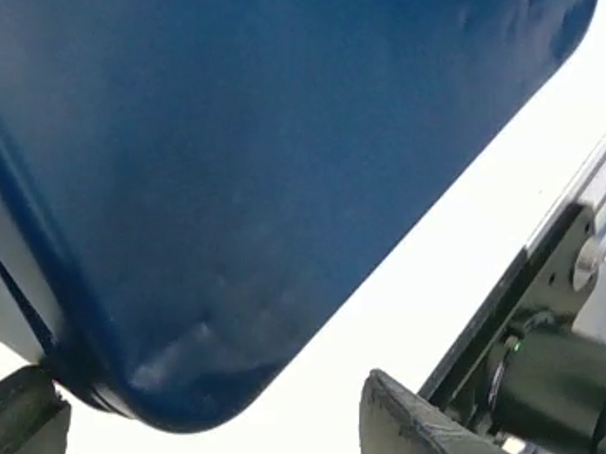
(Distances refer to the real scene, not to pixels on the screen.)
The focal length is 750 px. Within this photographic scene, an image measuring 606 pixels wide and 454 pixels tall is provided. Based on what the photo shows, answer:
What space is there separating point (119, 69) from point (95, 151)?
12 millimetres

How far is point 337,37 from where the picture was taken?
138mm

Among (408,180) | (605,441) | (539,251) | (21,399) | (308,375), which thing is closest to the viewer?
(21,399)

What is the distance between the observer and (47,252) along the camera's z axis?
10.3 cm

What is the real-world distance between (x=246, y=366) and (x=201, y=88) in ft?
0.16

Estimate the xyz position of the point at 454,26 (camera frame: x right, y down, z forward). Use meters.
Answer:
(0.031, -0.041, 0.164)

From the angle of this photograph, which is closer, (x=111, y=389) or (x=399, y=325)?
(x=111, y=389)

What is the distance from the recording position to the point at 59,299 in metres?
0.11

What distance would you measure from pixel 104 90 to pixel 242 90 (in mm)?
26

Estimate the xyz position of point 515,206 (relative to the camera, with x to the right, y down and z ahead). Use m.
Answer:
(0.101, -0.009, 0.371)

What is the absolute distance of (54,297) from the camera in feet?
0.35

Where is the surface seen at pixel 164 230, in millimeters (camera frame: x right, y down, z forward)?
(-22, 1, 116)

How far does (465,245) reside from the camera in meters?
0.34

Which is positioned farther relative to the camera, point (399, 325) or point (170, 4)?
point (399, 325)

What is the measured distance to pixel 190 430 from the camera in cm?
12.9

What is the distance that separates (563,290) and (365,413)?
31.9 centimetres

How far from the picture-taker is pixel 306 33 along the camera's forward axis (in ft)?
0.43

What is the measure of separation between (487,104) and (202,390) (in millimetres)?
96

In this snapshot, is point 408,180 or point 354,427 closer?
point 408,180

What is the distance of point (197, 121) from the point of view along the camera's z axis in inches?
4.64

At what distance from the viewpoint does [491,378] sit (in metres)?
0.38

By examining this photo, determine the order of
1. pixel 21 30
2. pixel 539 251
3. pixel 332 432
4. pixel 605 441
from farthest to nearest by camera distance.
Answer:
pixel 539 251 > pixel 605 441 > pixel 332 432 > pixel 21 30
